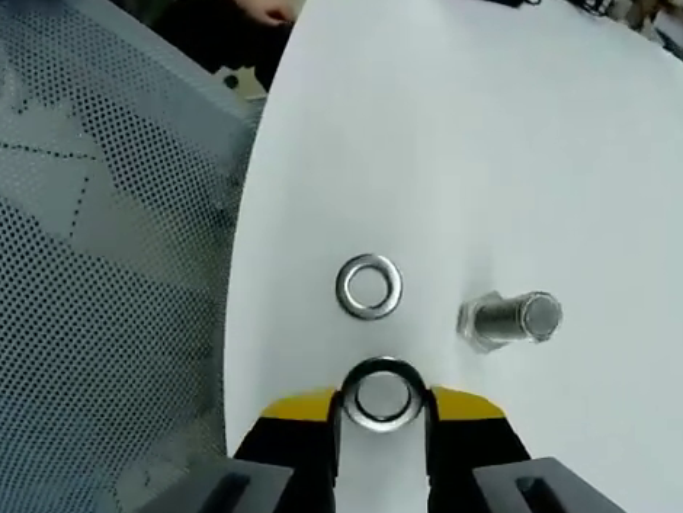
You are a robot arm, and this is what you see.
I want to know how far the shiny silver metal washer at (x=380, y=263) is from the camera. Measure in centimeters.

About 17.5 centimeters.

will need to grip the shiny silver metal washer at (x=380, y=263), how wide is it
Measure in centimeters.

Best guess: 3.7 centimeters.

